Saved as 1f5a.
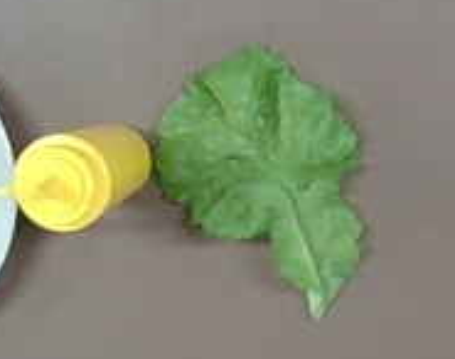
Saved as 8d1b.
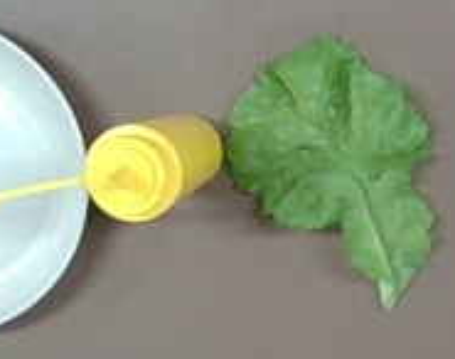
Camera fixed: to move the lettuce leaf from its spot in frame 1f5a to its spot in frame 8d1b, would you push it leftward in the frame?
no
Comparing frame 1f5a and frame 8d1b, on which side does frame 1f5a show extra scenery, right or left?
right
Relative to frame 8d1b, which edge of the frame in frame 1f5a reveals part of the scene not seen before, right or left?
right
